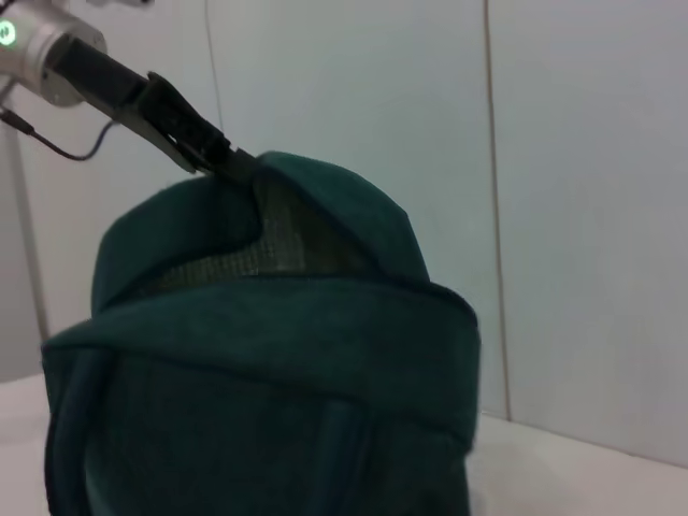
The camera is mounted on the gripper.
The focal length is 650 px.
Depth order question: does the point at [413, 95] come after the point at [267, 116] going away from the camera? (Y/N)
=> N
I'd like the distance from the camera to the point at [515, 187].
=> 489 millimeters
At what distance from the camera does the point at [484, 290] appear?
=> 529 millimeters
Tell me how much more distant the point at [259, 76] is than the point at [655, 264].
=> 242 millimeters
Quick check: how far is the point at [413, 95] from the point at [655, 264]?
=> 230 millimeters
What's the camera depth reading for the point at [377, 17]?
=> 546 millimeters
